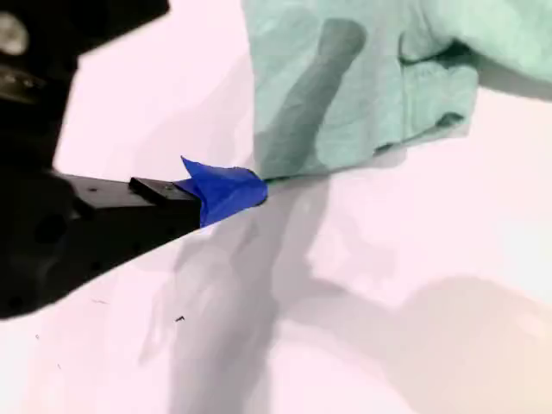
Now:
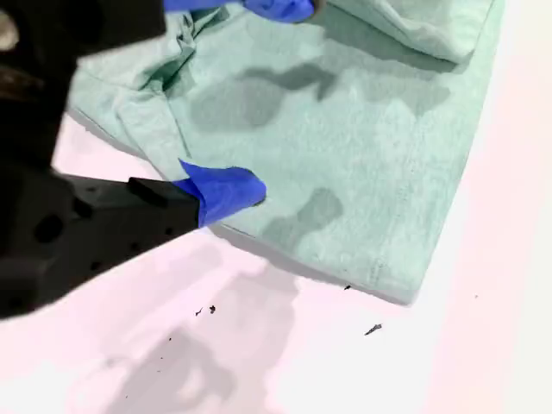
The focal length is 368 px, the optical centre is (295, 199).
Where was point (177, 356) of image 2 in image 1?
out of view
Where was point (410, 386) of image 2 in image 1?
out of view
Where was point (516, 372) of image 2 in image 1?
out of view
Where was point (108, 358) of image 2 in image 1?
out of view
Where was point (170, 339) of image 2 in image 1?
out of view
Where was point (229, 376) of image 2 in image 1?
out of view
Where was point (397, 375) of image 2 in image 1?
out of view
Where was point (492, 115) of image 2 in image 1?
out of view
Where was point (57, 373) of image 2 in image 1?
out of view
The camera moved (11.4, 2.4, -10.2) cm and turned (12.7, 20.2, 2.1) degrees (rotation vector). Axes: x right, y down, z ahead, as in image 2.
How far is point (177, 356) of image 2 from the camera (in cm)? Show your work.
In image 1: out of view, so can't triangulate
Depth by eye ≈ 16.3 cm
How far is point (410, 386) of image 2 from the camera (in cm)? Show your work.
In image 1: out of view, so can't triangulate
Depth by eye ≈ 13.5 cm
